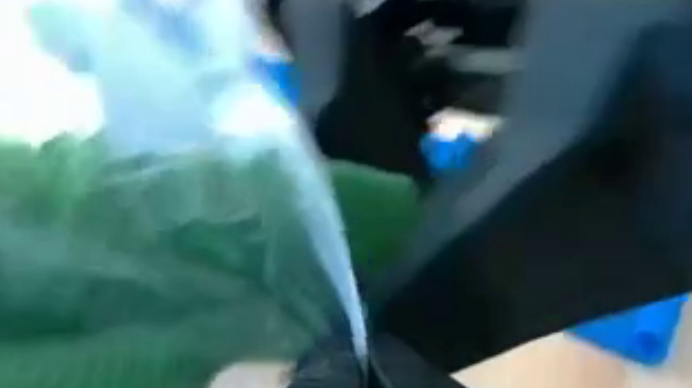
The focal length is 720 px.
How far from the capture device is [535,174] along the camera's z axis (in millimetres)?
110

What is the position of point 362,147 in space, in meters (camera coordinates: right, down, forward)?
(0.003, -0.010, 0.165)

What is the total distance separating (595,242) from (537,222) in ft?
0.04

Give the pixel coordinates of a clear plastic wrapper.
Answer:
[169,85]

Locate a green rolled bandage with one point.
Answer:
(14, 293)

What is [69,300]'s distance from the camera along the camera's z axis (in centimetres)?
11.3

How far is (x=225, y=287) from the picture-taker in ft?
0.39

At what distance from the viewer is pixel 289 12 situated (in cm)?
16.7

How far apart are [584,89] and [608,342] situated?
0.26 metres

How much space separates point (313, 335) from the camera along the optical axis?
11.4 centimetres

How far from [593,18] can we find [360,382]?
63 millimetres

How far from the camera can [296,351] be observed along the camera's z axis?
4.51 inches

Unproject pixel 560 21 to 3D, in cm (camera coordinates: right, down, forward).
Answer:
(3.2, -2.6, 11.2)

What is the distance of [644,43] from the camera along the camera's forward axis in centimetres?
10.4

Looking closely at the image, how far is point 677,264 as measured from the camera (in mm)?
125
